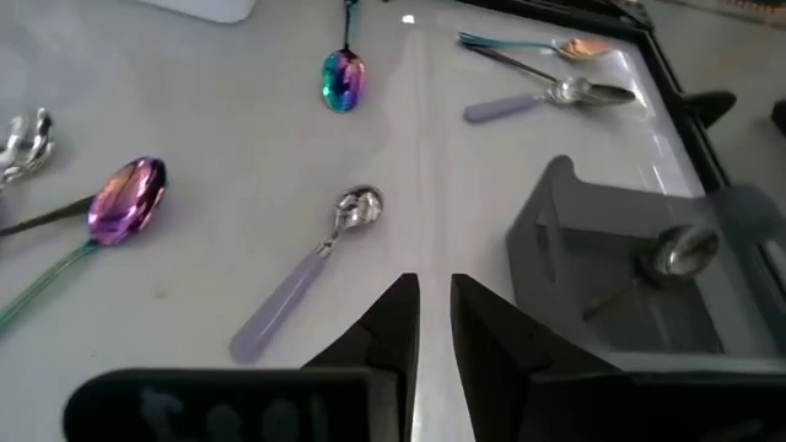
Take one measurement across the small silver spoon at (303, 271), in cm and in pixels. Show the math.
True span ≈ 16.5 cm
Edge pixels: (231, 355), (375, 188)
Span in pixels = √((375 - 231)² + (355 - 188)²) = 221 px
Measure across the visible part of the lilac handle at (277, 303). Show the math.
True span ≈ 9.2 cm
Edge pixels: (235, 360), (319, 248)
Span in pixels = √((319 - 235)² + (360 - 248)²) = 140 px
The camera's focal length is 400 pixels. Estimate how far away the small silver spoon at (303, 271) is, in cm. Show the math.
Distance from the camera = focal length × true span / span in pixels = 400 × 16.5 / 221 = 29.9 cm
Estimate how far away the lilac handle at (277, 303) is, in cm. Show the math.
Distance from the camera = focal length × true span / span in pixels = 400 × 9.2 / 140 = 26.3 cm
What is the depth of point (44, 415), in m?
0.212
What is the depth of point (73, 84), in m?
0.330
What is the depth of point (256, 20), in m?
0.421
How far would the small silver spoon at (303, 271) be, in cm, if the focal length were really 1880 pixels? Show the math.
Distance from the camera = focal length × true span / span in pixels = 1880 × 16.5 / 221 = 140.4 cm
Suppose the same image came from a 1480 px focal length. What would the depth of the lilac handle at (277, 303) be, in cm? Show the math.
Distance from the camera = focal length × true span / span in pixels = 1480 × 9.2 / 140 = 97.3 cm
